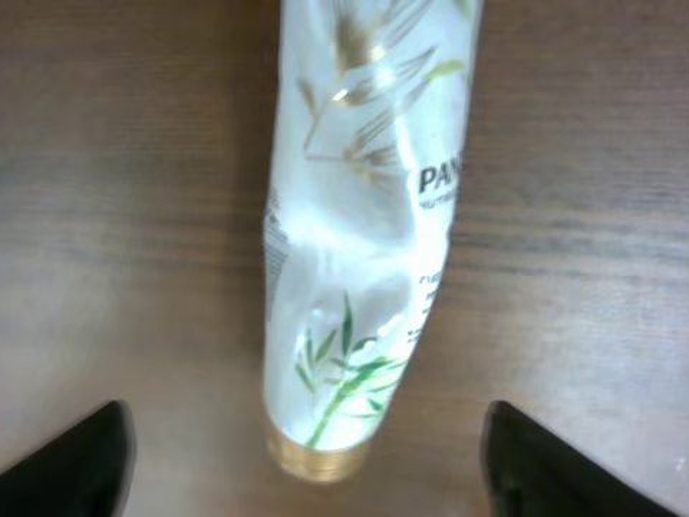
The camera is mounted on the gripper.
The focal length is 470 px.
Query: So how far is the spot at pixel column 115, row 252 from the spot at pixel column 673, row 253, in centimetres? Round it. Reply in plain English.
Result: The real-world distance between the spot at pixel column 115, row 252 and the spot at pixel column 673, row 253 is approximately 21 centimetres.
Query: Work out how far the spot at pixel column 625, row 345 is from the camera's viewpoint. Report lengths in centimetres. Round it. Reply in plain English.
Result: Relative to the camera, the spot at pixel column 625, row 345 sits at a depth of 20 centimetres.
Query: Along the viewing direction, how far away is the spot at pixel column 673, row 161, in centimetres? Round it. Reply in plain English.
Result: The spot at pixel column 673, row 161 appears at a camera distance of 15 centimetres.
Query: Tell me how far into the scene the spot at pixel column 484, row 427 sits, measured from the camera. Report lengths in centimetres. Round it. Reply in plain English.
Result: In camera coordinates, the spot at pixel column 484, row 427 has a depth of 23 centimetres.
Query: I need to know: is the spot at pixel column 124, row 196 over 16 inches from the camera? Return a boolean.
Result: false
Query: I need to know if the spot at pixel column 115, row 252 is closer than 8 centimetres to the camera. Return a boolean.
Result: false
